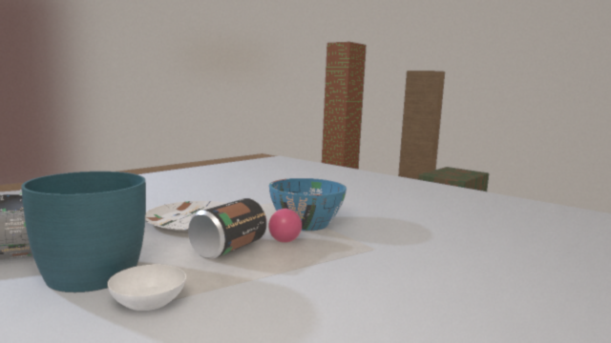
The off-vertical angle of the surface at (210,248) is 0°.
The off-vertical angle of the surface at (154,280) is 41°.
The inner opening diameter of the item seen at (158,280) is 0.09 metres.
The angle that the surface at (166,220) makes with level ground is 0°.
